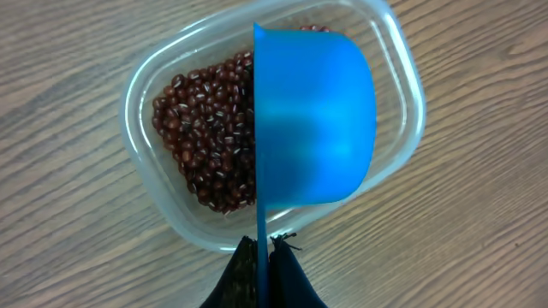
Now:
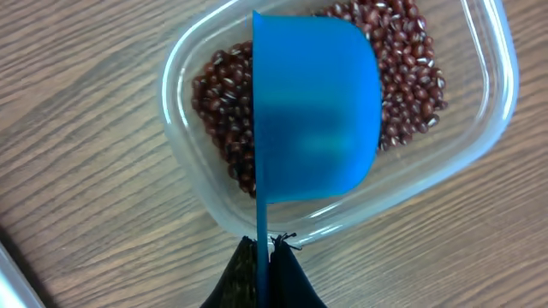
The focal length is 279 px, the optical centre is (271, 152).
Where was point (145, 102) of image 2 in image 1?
[104, 122]
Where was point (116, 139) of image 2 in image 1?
[73, 158]
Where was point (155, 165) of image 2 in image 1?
[113, 183]
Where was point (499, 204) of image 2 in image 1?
[430, 210]
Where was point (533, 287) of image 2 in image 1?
[462, 282]
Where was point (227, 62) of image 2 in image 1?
[186, 86]
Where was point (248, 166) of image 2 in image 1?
[206, 182]
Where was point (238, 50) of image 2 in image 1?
[196, 75]
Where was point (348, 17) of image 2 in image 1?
hidden
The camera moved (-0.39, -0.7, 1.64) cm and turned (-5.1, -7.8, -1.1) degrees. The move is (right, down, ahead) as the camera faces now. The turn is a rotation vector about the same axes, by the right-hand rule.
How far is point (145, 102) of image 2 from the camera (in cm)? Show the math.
Same point in image 1: (104, 122)
Lens distortion: small
Corrected for the turn = (104, 122) rotated by (5.1, 7.8, 1.1) degrees = (151, 97)
Disparity in x = 151 - 145 = 6 px, too small to triangulate
Depth by eye ≈ 18.4 cm
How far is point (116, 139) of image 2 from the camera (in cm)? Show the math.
Same point in image 1: (73, 158)
Lens distortion: small
Corrected for the turn = (73, 158) rotated by (5.1, 7.8, 1.1) degrees = (125, 130)
Disparity in x = 125 - 116 = 9 px, too small to triangulate
Depth by eye ≈ 18.6 cm
